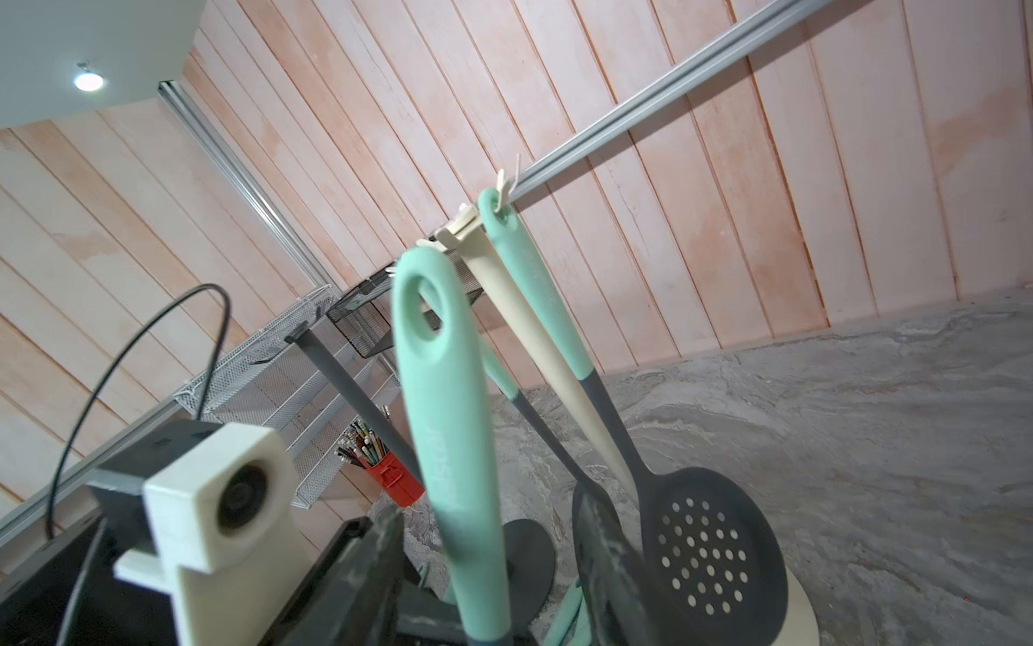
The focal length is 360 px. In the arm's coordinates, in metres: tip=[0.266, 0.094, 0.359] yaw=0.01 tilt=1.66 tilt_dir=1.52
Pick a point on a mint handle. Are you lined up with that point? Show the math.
Mint handle: pixel (447, 418)
Spot straight below the gripper: (498, 524)
Error right in the picture: about 0.006 m (measured in the arm's xy plane; from this camera angle, the point appears left of the landing spot)
Error up in the picture: about 0.002 m
Picture right, in the arm's axes = (cos(yaw), sin(yaw)) = (cos(0.01), sin(0.01)) = (1.000, 0.010)
Picture up, in the arm's axes = (-sin(yaw), cos(yaw)) = (-0.010, 1.000)
Move = error right * picture right + error up * picture up = 0.006 * (1.000, 0.010) + 0.002 * (-0.010, 1.000) = (0.006, 0.002) m
New position = tip + move = (0.266, 0.094) + (0.006, 0.002) = (0.272, 0.096) m
Length of the move = sqrt(0.006^2 + 0.002^2) = 0.006 m
Lined up (within 0.02 m)? 0.006 < 0.02, so yes
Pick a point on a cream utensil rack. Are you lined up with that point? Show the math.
Cream utensil rack: pixel (458, 224)
Spot straight below the gripper: (498, 524)
Error right in the picture: about 0.011 m (measured in the arm's xy plane; from this camera angle, the point appears left of the landing spot)
Error up in the picture: about 0.141 m
Picture right, in the arm's axes = (cos(yaw), sin(yaw)) = (cos(0.01), sin(0.01)) = (1.000, 0.010)
Picture up, in the arm's axes = (-sin(yaw), cos(yaw)) = (-0.010, 1.000)
Move = error right * picture right + error up * picture up = 0.011 * (1.000, 0.010) + 0.141 * (-0.010, 1.000) = (0.010, 0.141) m
New position = tip + move = (0.266, 0.094) + (0.010, 0.141) = (0.276, 0.235) m
Length of the move = sqrt(0.010^2 + 0.141^2) = 0.141 m
Lined up (within 0.02 m)? 0.141 >= 0.02, so no
